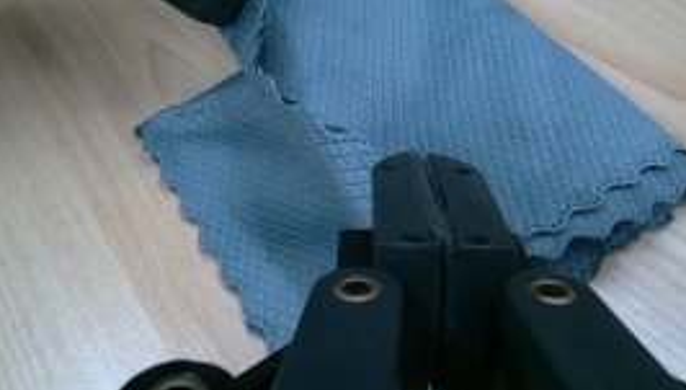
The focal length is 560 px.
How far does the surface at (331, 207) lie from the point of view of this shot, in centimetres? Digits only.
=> 16.3
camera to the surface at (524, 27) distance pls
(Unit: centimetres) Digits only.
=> 17.3
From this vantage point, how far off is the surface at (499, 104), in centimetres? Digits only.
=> 15.7
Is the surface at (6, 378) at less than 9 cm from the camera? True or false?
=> false
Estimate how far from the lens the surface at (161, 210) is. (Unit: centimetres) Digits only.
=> 17.4
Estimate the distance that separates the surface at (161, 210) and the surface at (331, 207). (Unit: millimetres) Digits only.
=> 53
